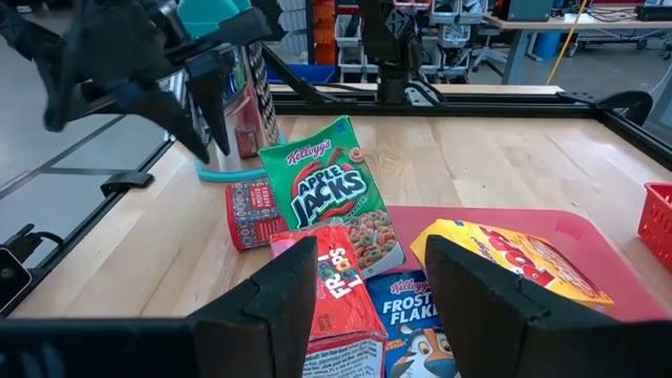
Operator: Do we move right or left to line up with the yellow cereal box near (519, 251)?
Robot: Easy: right.
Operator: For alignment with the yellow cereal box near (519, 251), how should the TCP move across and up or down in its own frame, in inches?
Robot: You'd move 4.7 inches to the right and 2.8 inches down.
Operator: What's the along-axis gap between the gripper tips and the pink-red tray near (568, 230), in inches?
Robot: Approximately 6.3 inches.
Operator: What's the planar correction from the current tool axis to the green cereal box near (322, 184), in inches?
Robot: The sideways and vertical offset from the gripper's axis to the green cereal box near (322, 184) is 0.9 inches to the left and 1.1 inches down.
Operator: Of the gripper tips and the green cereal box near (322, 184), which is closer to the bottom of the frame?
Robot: The gripper tips are closer to the bottom edge than the green cereal box near (322, 184).
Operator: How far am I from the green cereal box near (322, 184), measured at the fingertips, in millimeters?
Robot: It measures 147 millimeters.
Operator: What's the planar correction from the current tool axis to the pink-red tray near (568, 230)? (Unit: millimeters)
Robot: In the end effector's frame, pointing the fingers straight at the pink-red tray near (568, 230) calls for a shift of 184 millimeters to the right and 75 millimeters down.
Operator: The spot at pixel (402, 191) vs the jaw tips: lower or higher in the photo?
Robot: The spot at pixel (402, 191) is higher in the photo.
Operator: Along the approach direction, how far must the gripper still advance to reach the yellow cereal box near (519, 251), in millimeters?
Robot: About 117 millimeters, forward only.
